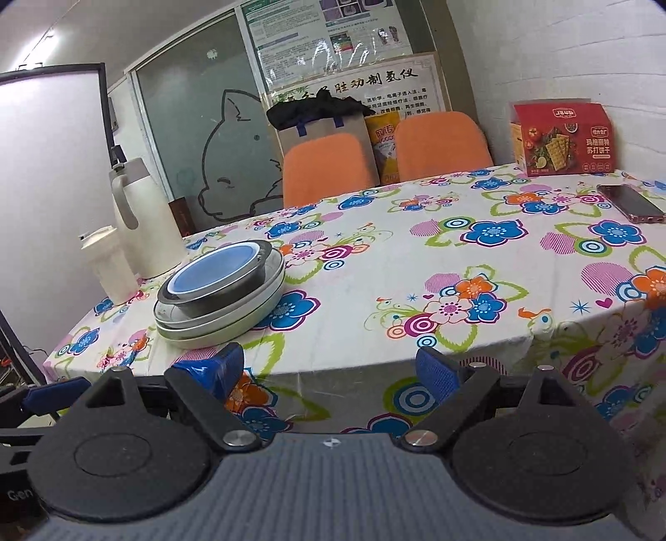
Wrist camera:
What depth would a depth sensor at the camera report for point column 413, row 45? Measure in inches. Round it. Don't use digits.
forty-six inches
How far is point column 330, row 250 from point column 367, row 73? Measure in inches. Round it. Don't use digits.
fifty-one inches
Point column 344, row 281 is how far from the camera? Measure in inches. Round it. Don't use digits.
fourteen inches
